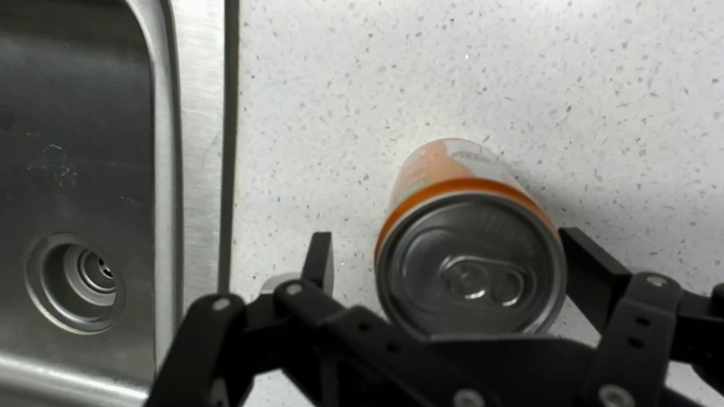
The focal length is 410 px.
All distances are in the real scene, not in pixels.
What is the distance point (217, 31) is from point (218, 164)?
6.9 cm

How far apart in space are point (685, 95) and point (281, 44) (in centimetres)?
19.5

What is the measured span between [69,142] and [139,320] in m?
0.192

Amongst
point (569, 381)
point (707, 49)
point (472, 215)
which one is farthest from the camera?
point (707, 49)

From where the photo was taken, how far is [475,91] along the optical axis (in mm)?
205

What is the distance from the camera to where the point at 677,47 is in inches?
7.41

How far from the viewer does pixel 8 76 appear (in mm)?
374

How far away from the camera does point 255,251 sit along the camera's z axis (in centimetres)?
24.7

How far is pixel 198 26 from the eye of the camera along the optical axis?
21.1cm

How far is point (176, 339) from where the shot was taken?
0.097 metres

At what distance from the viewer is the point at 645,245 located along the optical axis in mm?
214

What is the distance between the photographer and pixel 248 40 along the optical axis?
21.3 cm

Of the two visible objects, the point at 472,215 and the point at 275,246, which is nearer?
the point at 472,215

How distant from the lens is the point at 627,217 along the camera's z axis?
8.32 inches

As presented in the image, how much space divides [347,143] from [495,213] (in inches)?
4.73

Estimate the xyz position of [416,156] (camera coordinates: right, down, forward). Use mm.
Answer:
(24, -23, 193)

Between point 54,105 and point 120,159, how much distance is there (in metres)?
0.074

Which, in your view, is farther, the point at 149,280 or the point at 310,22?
the point at 149,280

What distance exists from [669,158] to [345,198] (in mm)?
162

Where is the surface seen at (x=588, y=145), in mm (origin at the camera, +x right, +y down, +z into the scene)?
(110, -29, 205)

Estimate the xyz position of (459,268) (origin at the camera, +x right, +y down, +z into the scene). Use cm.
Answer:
(2.7, 1.8, 11.9)

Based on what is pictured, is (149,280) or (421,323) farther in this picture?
(149,280)

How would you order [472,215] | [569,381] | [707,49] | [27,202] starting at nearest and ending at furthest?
[569,381], [472,215], [707,49], [27,202]
